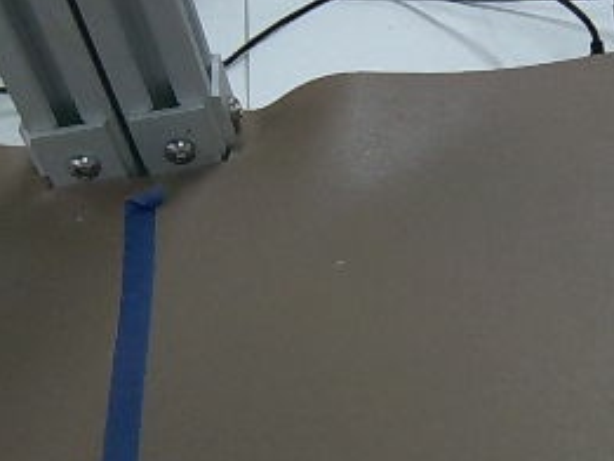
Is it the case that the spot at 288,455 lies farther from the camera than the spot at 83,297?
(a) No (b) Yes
a
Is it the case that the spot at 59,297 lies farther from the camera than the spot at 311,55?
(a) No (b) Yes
a
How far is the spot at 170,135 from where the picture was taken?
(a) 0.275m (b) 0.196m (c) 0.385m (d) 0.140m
c
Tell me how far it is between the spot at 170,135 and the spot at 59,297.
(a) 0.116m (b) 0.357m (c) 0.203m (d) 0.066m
d
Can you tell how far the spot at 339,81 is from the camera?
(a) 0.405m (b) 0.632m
a
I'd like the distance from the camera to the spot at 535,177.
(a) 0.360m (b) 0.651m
a
